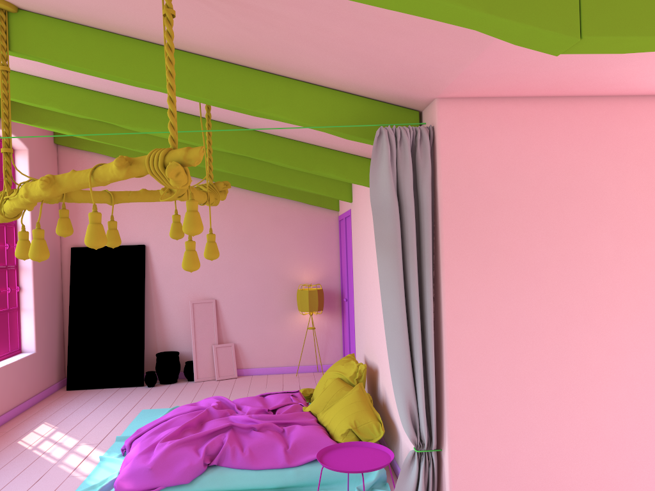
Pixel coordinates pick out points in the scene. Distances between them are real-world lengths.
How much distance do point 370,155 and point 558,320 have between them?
271 centimetres

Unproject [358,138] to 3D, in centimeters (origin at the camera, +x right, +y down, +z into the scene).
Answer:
(20, -75, 375)

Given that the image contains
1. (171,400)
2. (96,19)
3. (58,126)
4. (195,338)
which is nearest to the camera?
(96,19)

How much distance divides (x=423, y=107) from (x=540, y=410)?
2.04 metres

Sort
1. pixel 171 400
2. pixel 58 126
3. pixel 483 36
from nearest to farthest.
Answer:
pixel 483 36 → pixel 58 126 → pixel 171 400

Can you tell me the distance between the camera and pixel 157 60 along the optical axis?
3.62 m

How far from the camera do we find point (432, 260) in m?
3.46

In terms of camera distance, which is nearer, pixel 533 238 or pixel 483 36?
pixel 483 36

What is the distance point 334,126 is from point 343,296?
6.07 meters

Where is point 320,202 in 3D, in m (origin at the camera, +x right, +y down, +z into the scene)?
(-0.12, -0.81, 9.28)

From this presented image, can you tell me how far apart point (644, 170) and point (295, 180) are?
4.66 meters

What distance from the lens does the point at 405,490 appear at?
3625 mm

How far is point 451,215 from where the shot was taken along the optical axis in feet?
11.3

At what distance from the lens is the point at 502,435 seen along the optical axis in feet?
11.4

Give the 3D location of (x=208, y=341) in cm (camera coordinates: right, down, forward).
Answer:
(-191, 144, 912)

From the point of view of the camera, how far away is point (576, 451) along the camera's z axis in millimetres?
3504

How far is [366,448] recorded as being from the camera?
4560mm

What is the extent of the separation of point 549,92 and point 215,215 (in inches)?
264

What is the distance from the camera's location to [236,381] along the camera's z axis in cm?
893

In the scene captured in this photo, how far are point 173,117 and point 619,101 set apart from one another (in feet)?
8.85

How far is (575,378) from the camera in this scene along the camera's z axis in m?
3.50

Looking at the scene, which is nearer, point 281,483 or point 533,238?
point 533,238
